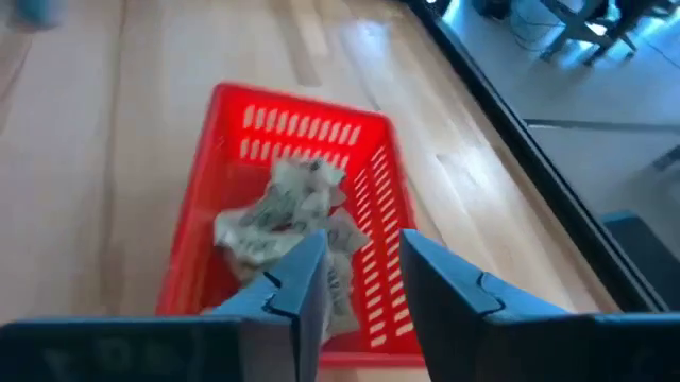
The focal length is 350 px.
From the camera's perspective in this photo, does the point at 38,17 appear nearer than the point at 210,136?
No

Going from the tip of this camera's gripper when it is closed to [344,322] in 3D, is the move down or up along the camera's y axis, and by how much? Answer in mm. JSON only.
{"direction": "down", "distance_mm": 49}

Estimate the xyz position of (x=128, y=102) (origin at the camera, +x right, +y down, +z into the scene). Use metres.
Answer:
(-0.150, -0.062, 0.245)

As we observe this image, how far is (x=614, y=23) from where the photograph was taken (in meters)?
2.82

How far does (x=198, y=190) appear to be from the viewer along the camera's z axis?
0.516ft

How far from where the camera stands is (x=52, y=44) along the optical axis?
10.11 inches

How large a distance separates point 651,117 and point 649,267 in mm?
1732

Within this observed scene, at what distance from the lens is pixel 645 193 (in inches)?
78.97

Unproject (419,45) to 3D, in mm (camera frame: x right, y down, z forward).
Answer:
(102, -181, 432)

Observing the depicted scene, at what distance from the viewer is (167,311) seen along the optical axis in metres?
0.12

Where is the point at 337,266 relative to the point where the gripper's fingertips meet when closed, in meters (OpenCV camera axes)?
(-0.011, 0.025, 0.086)

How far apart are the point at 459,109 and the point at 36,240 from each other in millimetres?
361

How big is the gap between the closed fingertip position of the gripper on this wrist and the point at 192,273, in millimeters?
89

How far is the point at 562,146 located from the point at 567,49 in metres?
1.58

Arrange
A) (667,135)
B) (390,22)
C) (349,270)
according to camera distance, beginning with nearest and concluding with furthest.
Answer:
1. (349,270)
2. (390,22)
3. (667,135)

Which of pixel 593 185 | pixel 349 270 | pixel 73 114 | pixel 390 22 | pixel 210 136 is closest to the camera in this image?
pixel 210 136

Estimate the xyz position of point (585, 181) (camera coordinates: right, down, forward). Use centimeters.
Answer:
(137.9, -4.1, 190.6)

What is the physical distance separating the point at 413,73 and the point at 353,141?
0.633 feet

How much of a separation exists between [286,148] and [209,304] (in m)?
0.11

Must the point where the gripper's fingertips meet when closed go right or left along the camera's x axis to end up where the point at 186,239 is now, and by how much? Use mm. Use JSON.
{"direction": "left", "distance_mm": 73}

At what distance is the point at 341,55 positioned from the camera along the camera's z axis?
0.36m

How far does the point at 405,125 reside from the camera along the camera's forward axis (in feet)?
1.06

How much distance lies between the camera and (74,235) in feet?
0.60

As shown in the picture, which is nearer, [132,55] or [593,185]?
[132,55]

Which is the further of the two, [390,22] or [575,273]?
[390,22]

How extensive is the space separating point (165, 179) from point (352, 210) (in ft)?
0.40

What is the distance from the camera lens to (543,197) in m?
0.32
